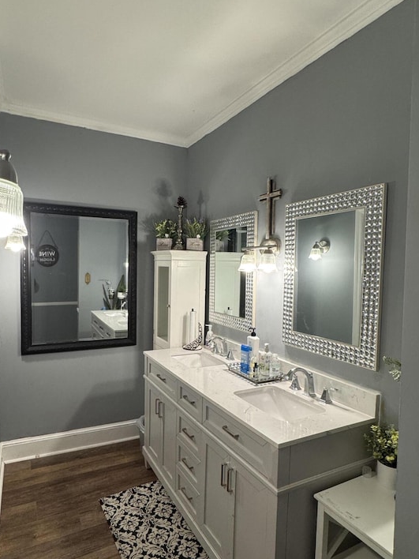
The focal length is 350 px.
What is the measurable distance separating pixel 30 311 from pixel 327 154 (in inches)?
92.7

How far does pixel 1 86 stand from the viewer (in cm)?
233

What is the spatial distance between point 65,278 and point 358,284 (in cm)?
219

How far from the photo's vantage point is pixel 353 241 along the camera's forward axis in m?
1.74

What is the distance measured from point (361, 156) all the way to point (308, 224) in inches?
16.6

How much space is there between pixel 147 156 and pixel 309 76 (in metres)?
1.59

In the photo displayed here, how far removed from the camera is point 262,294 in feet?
7.69

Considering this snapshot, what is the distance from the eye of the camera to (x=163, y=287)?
10.2ft

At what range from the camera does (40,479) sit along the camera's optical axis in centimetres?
248

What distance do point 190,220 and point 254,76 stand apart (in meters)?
1.31

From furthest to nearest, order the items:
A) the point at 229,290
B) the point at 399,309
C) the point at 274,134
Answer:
the point at 229,290, the point at 274,134, the point at 399,309

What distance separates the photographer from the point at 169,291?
2.88 metres

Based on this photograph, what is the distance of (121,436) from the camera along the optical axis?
3.08 metres

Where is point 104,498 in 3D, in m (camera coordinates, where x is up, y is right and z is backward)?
(-1.46, -0.70, -2.28)

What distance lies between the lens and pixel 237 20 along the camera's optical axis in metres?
1.74

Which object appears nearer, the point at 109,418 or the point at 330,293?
the point at 330,293

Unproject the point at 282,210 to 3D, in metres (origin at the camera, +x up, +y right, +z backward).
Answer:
(0.42, 0.45, -2.20)

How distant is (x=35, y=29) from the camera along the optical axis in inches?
70.9

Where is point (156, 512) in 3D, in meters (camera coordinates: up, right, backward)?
(-1.45, -0.33, -2.15)

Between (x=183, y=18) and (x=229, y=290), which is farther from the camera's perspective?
(x=229, y=290)

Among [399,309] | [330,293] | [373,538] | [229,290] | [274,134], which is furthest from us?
[229,290]

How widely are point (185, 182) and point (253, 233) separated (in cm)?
121
